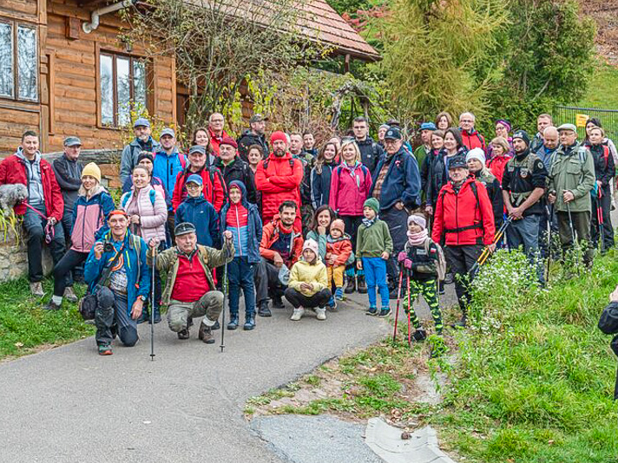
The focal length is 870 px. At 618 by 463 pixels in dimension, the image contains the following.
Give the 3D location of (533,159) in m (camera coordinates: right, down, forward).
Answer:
(3.09, -0.99, 12.08)

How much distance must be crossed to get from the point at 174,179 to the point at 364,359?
157 inches

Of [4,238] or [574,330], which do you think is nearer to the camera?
[574,330]

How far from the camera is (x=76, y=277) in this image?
1220 centimetres

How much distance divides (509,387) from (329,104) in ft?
40.6

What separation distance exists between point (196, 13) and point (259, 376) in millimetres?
9342

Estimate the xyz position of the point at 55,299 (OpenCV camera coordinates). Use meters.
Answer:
(-3.31, 0.89, 11.24)

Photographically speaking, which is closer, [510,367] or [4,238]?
[510,367]

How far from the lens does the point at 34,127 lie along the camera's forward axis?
16.4 meters

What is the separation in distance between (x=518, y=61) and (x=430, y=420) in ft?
80.0

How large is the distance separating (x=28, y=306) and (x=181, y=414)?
177 inches

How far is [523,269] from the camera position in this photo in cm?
1076

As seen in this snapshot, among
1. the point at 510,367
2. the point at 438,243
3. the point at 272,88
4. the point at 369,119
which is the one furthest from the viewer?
the point at 369,119

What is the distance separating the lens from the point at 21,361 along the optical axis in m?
9.36

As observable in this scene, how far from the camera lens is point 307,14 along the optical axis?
2030 cm

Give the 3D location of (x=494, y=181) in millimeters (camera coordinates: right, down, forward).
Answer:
(2545, -686, 12022)

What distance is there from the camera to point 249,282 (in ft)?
35.9

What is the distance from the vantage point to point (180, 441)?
6.86 meters

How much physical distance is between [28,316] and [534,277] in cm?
641

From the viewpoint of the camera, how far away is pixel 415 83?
21782mm

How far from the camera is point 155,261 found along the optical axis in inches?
396

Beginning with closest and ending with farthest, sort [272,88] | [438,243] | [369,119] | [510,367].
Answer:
[510,367] < [438,243] < [272,88] < [369,119]

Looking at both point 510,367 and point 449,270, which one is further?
point 449,270
